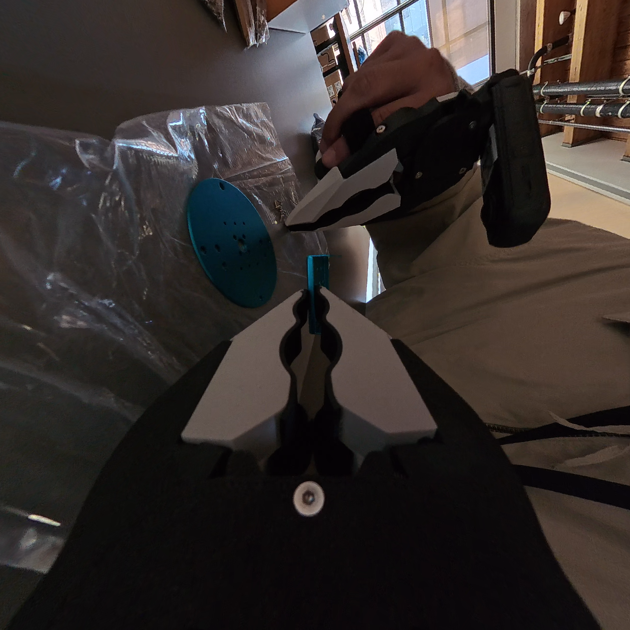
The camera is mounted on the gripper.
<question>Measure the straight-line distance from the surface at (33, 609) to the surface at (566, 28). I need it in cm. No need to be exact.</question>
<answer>630 cm</answer>
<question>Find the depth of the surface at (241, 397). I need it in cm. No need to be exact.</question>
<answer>7 cm</answer>
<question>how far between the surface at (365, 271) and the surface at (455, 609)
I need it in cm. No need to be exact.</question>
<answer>53 cm</answer>
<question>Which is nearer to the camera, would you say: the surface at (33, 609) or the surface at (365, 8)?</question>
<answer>the surface at (33, 609)</answer>
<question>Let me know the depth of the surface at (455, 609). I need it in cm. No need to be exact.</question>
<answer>4 cm</answer>
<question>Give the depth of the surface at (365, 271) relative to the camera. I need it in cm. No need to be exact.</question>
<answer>54 cm</answer>
